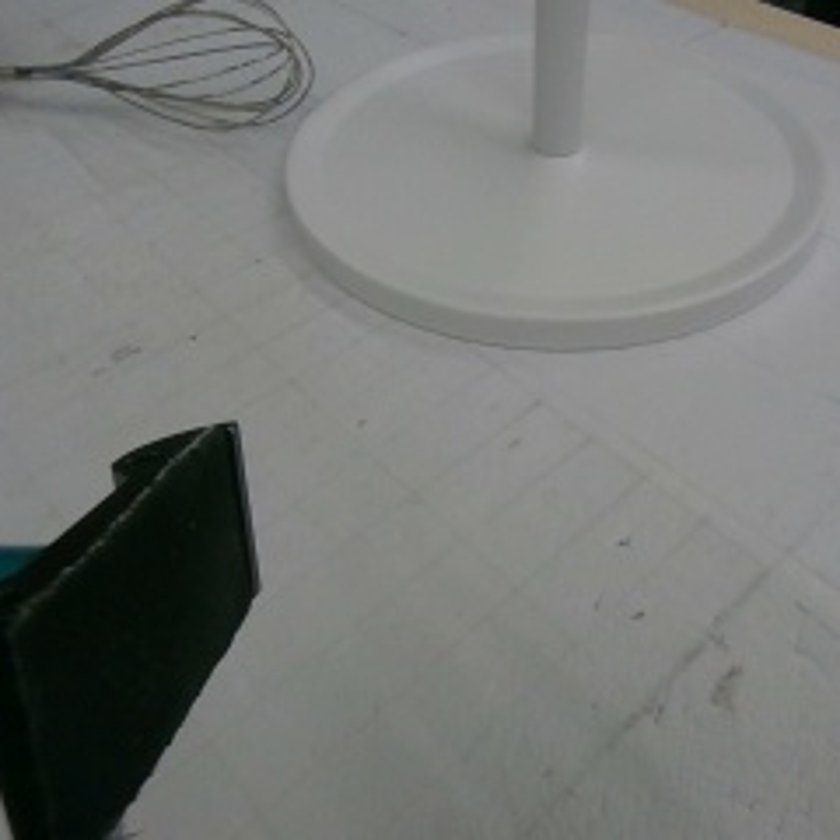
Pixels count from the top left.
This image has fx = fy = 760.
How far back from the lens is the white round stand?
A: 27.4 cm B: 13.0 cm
A
